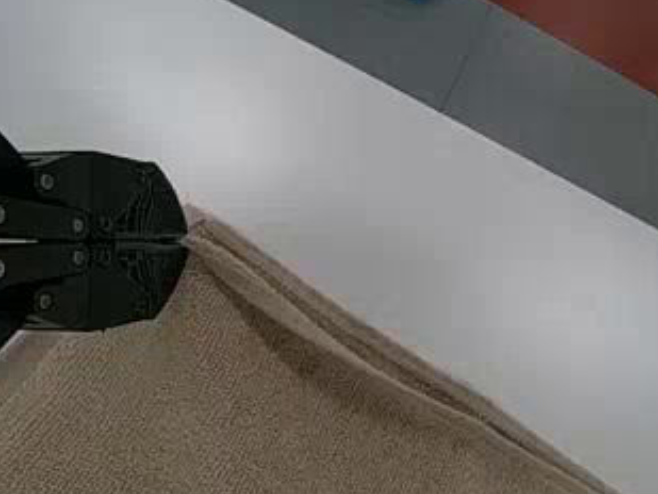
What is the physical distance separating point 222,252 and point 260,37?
0.550ft

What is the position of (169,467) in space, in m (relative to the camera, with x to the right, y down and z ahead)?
(-0.072, 0.099, 0.210)

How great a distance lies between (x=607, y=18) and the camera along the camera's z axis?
1888 millimetres

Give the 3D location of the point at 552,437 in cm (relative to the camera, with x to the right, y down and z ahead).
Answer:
(12.5, 10.7, 25.4)

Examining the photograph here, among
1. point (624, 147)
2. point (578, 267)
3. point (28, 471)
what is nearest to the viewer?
point (28, 471)

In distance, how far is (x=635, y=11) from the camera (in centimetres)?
196.1

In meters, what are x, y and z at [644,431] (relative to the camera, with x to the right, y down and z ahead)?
(0.188, 0.110, 0.269)

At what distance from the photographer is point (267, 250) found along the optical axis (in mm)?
260

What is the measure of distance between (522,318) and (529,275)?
0.030m

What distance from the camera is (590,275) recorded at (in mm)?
305

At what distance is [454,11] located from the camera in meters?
1.658

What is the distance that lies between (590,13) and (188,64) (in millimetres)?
2149

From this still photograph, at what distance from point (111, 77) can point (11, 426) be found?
0.198m

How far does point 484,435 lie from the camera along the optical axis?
244 mm

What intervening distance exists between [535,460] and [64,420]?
234mm

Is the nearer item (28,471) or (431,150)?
(28,471)

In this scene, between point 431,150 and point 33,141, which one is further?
point 431,150

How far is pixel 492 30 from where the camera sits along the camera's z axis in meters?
1.664

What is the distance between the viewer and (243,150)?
11.08 inches

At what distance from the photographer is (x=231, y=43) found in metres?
0.314

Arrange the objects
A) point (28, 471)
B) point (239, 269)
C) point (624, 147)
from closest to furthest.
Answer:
point (28, 471)
point (239, 269)
point (624, 147)

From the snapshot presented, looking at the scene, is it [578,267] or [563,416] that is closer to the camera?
[563,416]

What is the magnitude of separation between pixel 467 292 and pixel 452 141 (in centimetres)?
11.2
